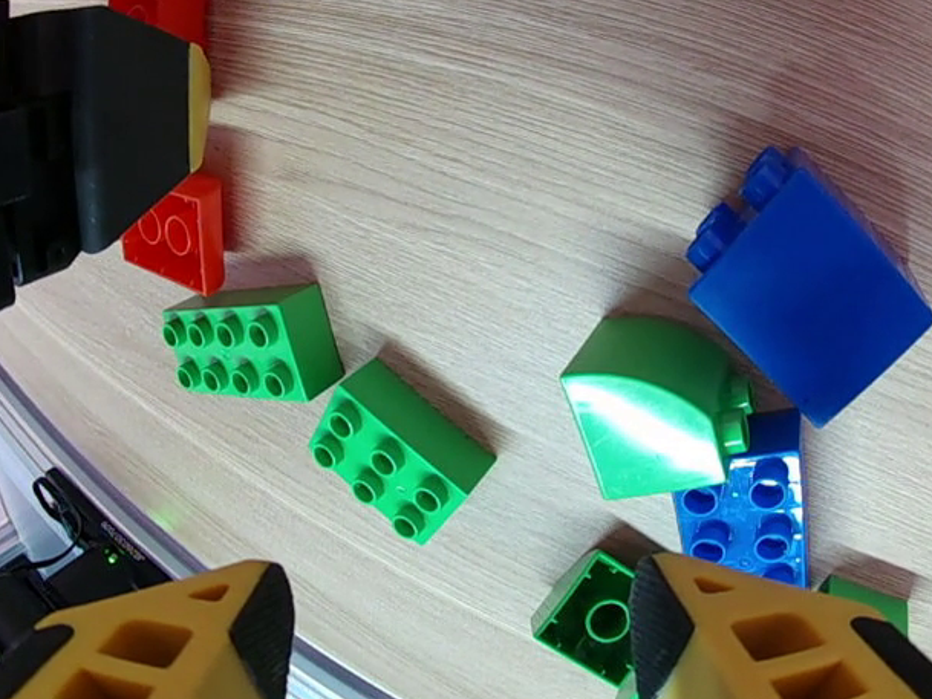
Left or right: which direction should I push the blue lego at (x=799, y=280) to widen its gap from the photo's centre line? Right.
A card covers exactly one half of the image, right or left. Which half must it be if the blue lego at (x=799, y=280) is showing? Left.
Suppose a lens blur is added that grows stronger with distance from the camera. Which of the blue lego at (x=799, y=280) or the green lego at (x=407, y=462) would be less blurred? The blue lego.
